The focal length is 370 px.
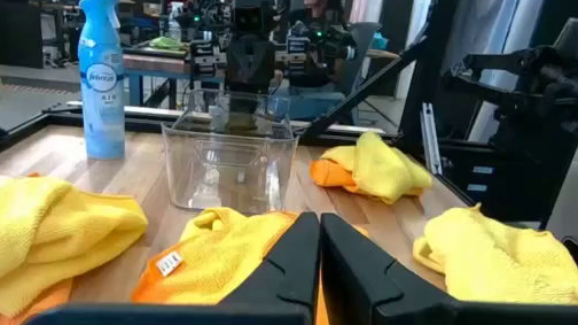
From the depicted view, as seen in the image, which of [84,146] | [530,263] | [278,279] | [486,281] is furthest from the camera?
[84,146]

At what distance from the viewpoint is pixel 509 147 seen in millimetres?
830

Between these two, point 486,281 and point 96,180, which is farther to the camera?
point 96,180

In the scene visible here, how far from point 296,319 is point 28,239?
0.309 m

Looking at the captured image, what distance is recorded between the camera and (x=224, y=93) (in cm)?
55.4

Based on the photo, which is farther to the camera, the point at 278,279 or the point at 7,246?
the point at 7,246

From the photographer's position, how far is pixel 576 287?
0.978ft

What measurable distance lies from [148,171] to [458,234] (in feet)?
1.426

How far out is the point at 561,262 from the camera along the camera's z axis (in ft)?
1.070

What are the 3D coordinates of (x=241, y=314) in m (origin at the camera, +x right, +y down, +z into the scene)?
(-0.005, 0.015, 0.036)

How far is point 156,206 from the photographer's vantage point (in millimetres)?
473

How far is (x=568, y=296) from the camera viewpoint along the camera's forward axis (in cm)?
29.1

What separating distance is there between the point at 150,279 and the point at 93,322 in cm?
31.7

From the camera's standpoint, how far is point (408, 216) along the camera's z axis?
1.745ft

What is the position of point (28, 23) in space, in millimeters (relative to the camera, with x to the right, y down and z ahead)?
(-3118, -1657, 4404)

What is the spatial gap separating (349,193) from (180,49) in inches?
58.91

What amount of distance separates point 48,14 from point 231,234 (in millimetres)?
5298

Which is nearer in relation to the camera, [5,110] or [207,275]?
[207,275]

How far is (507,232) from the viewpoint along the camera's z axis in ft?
1.285

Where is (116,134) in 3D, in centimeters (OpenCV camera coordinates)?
(-27.3, -4.3, 58.5)

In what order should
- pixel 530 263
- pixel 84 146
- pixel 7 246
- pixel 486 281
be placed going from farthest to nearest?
1. pixel 84 146
2. pixel 530 263
3. pixel 486 281
4. pixel 7 246

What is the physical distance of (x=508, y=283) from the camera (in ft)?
1.003

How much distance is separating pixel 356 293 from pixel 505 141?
91.2 cm
